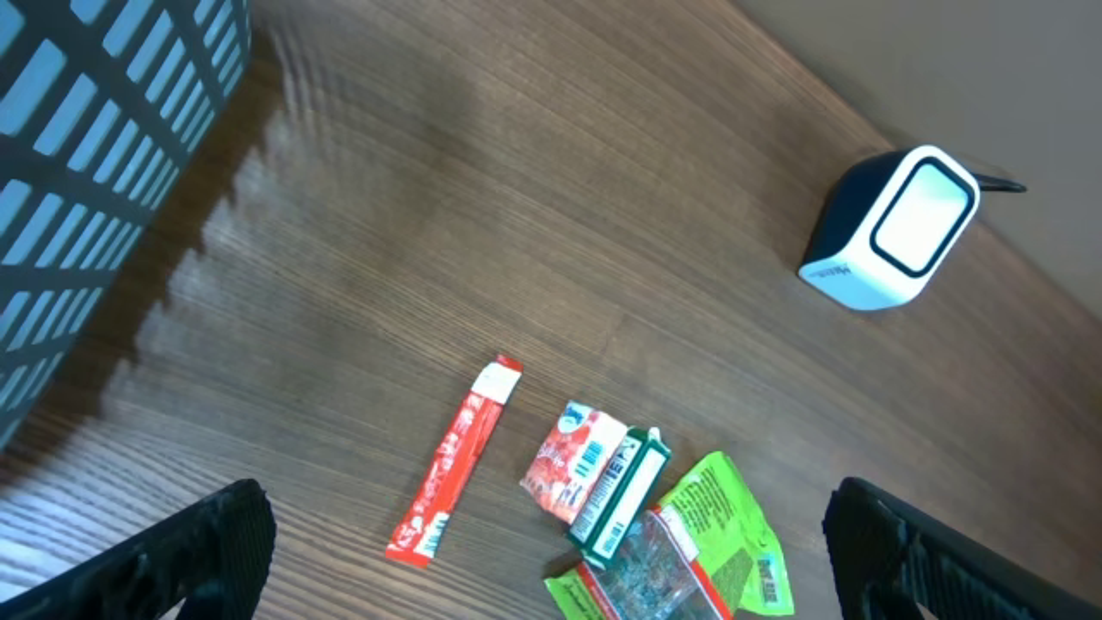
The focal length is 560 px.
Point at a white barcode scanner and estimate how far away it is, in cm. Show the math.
Position in the image: (901, 207)
Opposite edges: (852, 169), (940, 261)
Apparent span = sqrt((940 - 852)**2 + (261 - 169)**2) = 127 px
True span ~ 10.4 cm
Depth = focal length * true span / apparent span = 560 * 10.4 / 127 = 45.9 cm
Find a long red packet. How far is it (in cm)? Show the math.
Position in the image: (415, 539)
Opposite edges: (404, 562), (507, 357)
Apparent span = sqrt((507 - 404)**2 + (562 - 357)**2) = 229 px
True span ~ 15.3 cm
Depth = focal length * true span / apparent span = 560 * 15.3 / 229 = 37.4 cm
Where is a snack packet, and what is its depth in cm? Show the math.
Position in the image: (582, 440)
Opposite edges: (542, 508), (600, 412)
Apparent span = sqrt((600 - 542)**2 + (508 - 412)**2) = 112 px
True span ~ 7.4 cm
Depth = focal length * true span / apparent span = 560 * 7.4 / 112 = 37.0 cm
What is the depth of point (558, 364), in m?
0.42
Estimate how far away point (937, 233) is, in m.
0.45
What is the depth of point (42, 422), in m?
0.31
